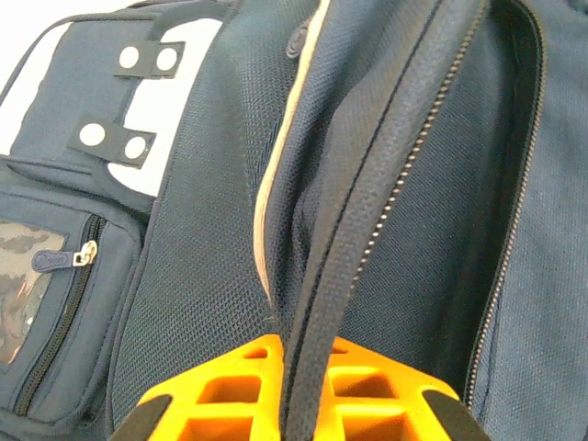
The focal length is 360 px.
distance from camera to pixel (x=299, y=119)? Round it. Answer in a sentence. The estimated depth of pixel (x=299, y=119) from the camera is 9cm.
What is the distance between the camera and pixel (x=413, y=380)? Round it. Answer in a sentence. The depth of pixel (x=413, y=380) is 7cm.
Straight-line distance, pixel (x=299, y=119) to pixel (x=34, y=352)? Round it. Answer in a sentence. A string stretched from pixel (x=299, y=119) to pixel (x=34, y=352) would measure 22cm.
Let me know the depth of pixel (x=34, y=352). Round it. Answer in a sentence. Pixel (x=34, y=352) sits 21cm from the camera.
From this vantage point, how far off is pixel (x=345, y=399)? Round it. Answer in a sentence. The depth of pixel (x=345, y=399) is 6cm.
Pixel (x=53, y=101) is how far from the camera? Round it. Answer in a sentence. The distance between the camera and pixel (x=53, y=101) comes out to 26cm.
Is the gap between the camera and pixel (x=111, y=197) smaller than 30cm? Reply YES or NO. YES
